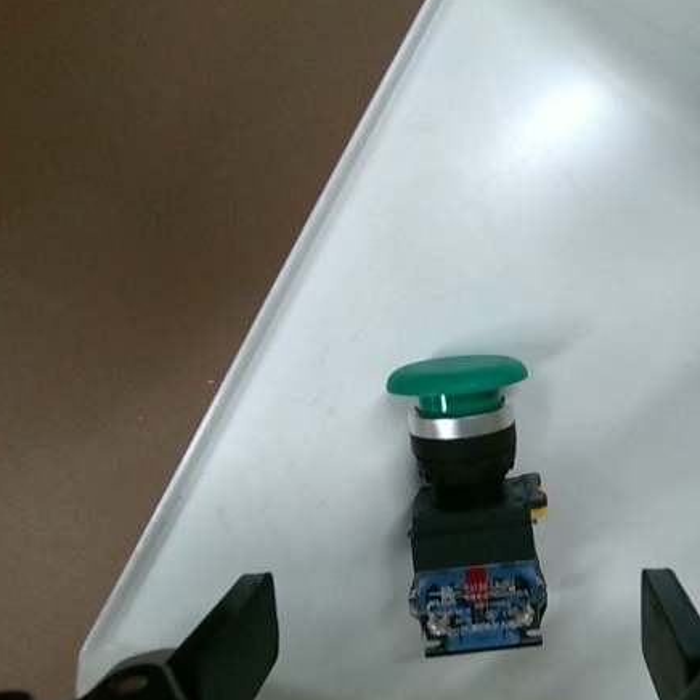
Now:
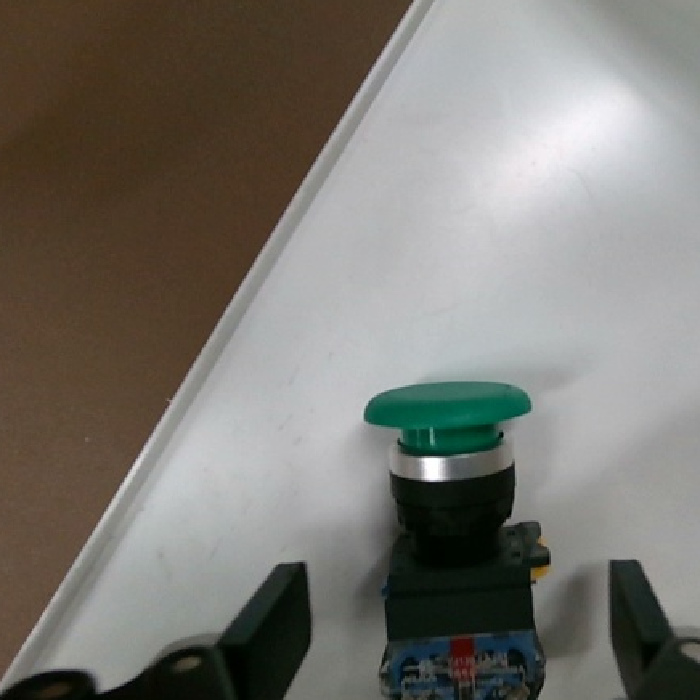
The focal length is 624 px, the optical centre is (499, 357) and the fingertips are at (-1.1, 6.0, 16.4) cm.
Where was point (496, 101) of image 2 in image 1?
[489, 107]
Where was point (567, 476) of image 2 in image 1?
[562, 432]
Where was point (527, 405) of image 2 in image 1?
[524, 373]
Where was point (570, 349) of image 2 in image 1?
[562, 323]
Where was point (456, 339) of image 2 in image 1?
[462, 318]
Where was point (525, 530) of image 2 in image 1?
[527, 480]
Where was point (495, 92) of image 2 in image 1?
[487, 99]
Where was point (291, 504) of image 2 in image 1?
[327, 465]
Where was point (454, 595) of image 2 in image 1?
[468, 532]
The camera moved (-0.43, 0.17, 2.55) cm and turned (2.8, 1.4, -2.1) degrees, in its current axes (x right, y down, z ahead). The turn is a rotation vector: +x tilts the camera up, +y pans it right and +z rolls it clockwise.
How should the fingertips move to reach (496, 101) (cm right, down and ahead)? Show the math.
In image 1: (489, 107)
Lens distortion: small
With the camera's turn undone = (489, 107) rotated by (-2.8, -1.4, 2.1) degrees = (483, 141)
Shift in y = 141 - 101 = 40 px
Pixels from centre = 141 - 357 = -216 px
Depth = (focal length * move down - pixels from centre * move ahead) / shift = (624 * 0.17 - (-216) * 2.55) / 40 = (106.08 - (-550.8)) / 40 = 656.88 / 40 = 16.4 cm
Right of the camera = (x - centre x) * depth / focal length = (496 - 499) * 16.4 / 624 = -0.1 cm
Down from the camera = (y - centre y) * depth / focal length = (101 - 357) * 16.4 / 624 = -6.7 cm
Offset = (right, down, depth) - fingertips = (-0.1, -6.7, 16.4) - (-1.1, 6.0, 16.4) = (1.0, -12.7, 0.0) cm
Between the fingers? no
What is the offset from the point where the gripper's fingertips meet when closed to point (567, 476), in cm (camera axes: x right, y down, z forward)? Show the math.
In image 1: (562, 432)
Lens distortion: small
With the camera's turn undone = (562, 432) rotated by (-2.8, -1.4, 2.1) degrees = (544, 465)
Shift in x = 544 - 567 = -23 px
Pixels from centre = 544 - 499 = 45 px
Depth = (focal length * move right - pixels from centre * move ahead) / shift = (624 * (-0.43) - 45 * 2.55) / (-23) = (-268.32 - 114.75) / (-23) = -383.07 / (-23) = 16.7 cm
Right of the camera = (x - centre x) * depth / focal length = (567 - 499) * 16.7 / 624 = 1.8 cm
Down from the camera = (y - centre y) * depth / focal length = (476 - 357) * 16.7 / 624 = 3.2 cm
Offset = (right, down, depth) - fingertips = (1.8, 3.2, 16.7) - (-1.1, 6.0, 16.4) = (2.9, -2.8, 0.3) cm
Between the fingers? no
